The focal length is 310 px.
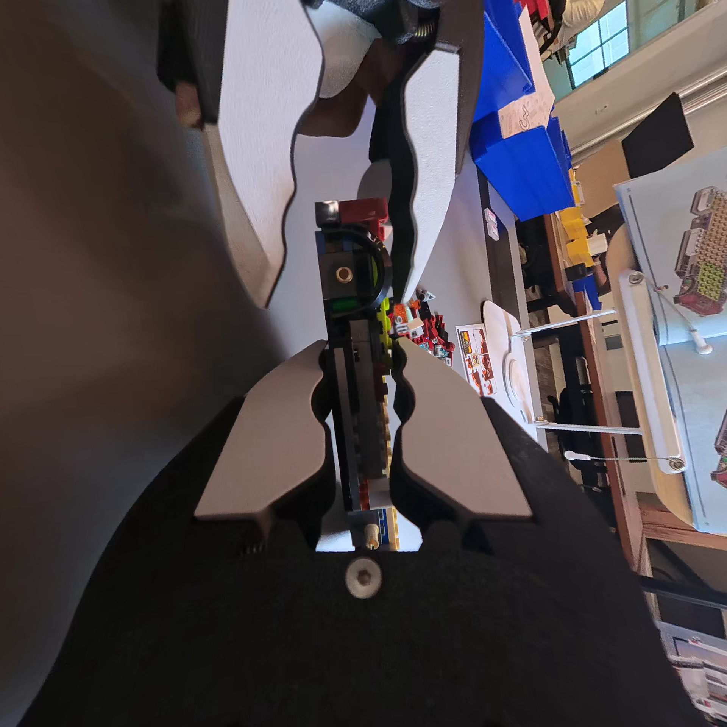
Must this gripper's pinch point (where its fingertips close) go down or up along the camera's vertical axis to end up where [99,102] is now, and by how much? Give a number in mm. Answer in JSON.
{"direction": "up", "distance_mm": 100}

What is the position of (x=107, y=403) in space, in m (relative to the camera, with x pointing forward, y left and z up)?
(0.113, 0.095, -0.015)

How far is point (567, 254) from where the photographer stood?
1.843 meters

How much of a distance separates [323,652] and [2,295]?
138 mm

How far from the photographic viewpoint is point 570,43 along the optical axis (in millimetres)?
3883

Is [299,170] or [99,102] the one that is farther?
[299,170]

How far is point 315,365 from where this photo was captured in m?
0.109

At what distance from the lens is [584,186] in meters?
1.726

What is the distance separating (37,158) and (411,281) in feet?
0.483

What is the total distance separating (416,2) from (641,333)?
1.168ft

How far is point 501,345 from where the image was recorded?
447mm

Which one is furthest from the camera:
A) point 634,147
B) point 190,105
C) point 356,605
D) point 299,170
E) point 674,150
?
point 634,147

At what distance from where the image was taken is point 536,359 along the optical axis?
3663 mm

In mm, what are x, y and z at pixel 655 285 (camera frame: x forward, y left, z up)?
(309, -296, 79)

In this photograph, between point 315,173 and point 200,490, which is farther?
point 315,173

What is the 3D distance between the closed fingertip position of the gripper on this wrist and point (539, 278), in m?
1.943

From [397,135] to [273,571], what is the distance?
14.1 cm

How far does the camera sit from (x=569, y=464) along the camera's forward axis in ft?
6.290

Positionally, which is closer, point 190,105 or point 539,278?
point 190,105

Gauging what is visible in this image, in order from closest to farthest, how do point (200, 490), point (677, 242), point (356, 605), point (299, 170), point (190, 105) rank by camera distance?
1. point (356, 605)
2. point (200, 490)
3. point (190, 105)
4. point (299, 170)
5. point (677, 242)

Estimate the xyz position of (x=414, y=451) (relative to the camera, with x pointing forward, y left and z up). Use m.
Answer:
(0.076, -0.013, -0.022)

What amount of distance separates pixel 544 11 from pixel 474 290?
563 mm

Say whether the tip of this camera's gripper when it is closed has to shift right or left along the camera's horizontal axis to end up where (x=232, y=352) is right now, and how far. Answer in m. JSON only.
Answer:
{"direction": "left", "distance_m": 0.065}

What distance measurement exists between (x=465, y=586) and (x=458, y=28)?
0.168 metres

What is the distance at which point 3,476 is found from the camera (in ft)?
0.302

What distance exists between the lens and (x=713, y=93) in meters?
3.380

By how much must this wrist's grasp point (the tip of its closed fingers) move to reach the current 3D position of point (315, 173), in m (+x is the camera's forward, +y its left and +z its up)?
(0.073, 0.034, 0.127)
